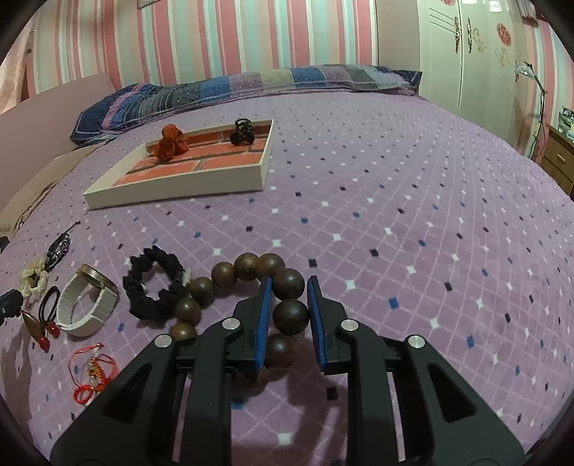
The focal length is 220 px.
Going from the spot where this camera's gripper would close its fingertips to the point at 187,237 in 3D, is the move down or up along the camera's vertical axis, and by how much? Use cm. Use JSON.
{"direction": "up", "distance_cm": 2.7}

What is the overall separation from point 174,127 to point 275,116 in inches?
12.14

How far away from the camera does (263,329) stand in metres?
0.074

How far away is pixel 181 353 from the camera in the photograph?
60 mm

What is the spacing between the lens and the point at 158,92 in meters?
1.097

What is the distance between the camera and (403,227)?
0.197m

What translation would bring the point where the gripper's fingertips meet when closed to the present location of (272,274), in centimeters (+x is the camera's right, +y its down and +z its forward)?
(-0.9, -0.9, 0.1)

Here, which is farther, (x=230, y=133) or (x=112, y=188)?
(x=230, y=133)

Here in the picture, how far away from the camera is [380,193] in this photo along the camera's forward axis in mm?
246

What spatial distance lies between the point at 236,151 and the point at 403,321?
37.1cm

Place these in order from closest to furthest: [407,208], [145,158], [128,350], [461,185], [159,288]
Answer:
[128,350]
[159,288]
[407,208]
[461,185]
[145,158]

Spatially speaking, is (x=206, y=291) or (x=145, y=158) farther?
(x=145, y=158)

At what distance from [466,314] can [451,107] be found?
166.9 cm

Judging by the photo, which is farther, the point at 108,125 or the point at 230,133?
the point at 108,125

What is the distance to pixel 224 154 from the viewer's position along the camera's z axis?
0.377 m

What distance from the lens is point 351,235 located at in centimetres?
19.4

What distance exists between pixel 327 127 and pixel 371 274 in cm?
40.4

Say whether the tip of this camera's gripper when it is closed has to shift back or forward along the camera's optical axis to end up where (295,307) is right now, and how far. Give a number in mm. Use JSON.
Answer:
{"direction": "back", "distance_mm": 25}

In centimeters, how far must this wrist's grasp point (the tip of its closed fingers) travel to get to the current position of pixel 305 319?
2.9

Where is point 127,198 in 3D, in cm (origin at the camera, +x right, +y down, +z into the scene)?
(-23.8, -4.5, 27.0)

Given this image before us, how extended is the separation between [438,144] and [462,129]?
321 millimetres

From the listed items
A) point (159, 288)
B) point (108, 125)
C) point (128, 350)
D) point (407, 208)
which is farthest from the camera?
point (108, 125)

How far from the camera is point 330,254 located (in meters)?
0.179

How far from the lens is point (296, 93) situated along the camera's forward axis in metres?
0.969

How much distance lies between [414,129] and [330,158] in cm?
33.2

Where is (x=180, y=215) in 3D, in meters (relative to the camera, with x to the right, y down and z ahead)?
(-0.124, -0.014, 0.240)

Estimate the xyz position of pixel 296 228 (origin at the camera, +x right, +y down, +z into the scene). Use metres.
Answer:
(0.009, 0.001, 0.207)
